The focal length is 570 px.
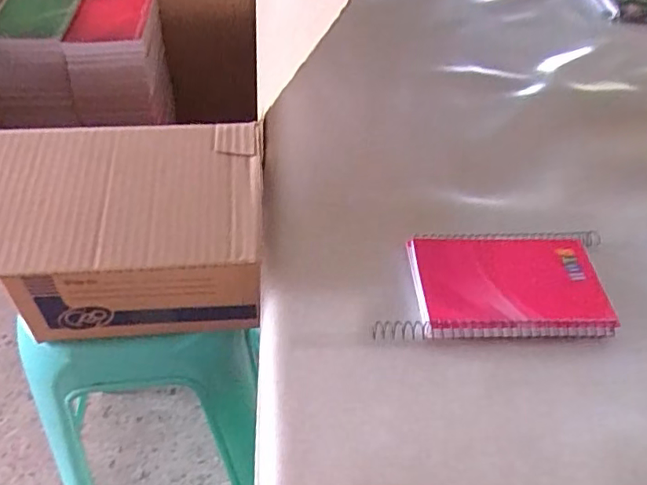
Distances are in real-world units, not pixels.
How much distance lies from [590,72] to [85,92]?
1.711 ft

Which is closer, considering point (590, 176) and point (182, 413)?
point (590, 176)

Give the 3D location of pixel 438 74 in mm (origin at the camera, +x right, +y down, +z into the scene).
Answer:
(121, -178, 601)

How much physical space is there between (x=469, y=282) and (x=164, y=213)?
226 millimetres

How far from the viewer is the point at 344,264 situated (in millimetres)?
420

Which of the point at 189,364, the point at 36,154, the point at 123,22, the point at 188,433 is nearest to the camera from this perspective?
the point at 36,154

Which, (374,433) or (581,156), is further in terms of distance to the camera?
(581,156)

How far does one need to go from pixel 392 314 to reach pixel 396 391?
2.04 inches

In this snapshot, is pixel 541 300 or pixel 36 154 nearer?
pixel 541 300

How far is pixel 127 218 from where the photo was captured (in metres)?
0.41

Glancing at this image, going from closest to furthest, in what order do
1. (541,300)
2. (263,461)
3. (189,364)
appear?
(263,461) < (541,300) < (189,364)

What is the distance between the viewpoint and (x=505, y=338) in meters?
0.37

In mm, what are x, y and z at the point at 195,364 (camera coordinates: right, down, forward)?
(-153, 146, 684)

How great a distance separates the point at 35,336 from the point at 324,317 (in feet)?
1.31

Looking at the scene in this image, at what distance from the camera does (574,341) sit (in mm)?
374

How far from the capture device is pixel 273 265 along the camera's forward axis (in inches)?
15.98

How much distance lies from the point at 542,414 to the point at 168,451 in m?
0.94

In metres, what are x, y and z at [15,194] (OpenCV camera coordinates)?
(-0.225, -0.035, 0.416)

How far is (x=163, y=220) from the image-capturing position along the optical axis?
0.41 metres

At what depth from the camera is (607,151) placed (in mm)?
507

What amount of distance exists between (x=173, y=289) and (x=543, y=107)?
1.357 feet

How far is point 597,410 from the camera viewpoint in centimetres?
34.5

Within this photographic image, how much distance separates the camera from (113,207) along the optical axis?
1.370ft
